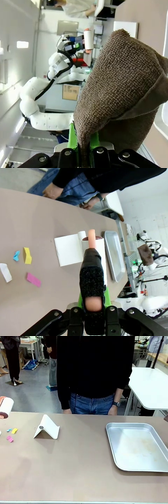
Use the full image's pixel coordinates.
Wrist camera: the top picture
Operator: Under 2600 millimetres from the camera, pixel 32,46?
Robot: no
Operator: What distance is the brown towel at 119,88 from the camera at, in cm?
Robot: 10.7 centimetres
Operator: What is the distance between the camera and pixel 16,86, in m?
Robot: 4.352 metres
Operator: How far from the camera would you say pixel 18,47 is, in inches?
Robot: 163.9 inches
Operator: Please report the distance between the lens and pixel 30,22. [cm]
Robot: 491.1 centimetres
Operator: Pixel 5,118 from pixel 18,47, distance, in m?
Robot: 1.837 metres
